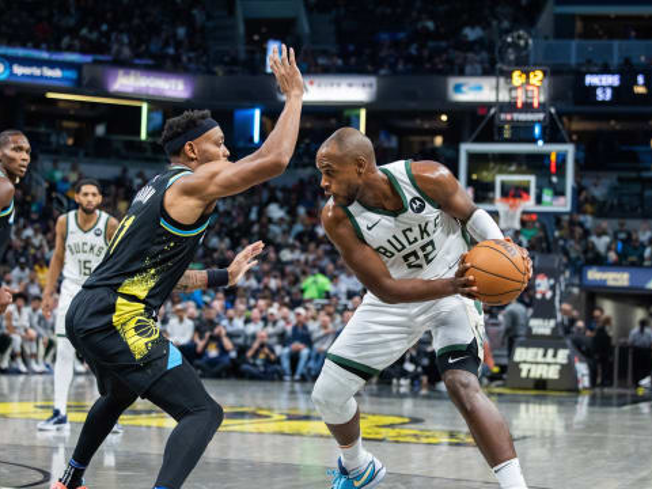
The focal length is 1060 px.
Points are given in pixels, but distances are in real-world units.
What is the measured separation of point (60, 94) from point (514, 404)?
24138mm

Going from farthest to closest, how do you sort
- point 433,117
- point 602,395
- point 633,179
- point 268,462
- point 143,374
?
point 433,117, point 633,179, point 602,395, point 268,462, point 143,374

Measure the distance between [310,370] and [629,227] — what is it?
47.6ft

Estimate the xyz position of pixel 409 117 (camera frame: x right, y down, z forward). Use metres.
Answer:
(3.08, -4.69, 39.18)

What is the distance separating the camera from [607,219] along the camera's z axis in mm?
30714

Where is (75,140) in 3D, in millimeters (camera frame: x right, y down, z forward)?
(-8752, -3630, 36675)

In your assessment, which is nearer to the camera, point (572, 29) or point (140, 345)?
point (140, 345)

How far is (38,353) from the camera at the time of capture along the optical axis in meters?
19.8

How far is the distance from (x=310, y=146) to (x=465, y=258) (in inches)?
1246

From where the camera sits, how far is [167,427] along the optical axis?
10128 mm

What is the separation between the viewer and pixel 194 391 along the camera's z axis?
4967mm

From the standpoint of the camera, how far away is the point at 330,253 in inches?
1118

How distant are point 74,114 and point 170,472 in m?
34.7

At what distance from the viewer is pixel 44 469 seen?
706 centimetres

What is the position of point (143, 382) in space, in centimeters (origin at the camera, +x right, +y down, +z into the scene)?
(-86, 65, 493)

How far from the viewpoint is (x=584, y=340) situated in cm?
2006

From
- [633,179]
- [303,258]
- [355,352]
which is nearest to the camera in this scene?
[355,352]

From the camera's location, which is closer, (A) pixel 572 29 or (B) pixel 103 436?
(B) pixel 103 436

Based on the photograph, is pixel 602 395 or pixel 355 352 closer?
pixel 355 352

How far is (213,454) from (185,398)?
3336 millimetres

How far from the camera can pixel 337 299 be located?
22660 mm

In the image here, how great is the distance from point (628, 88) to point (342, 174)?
2363cm

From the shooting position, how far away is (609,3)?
3674 centimetres
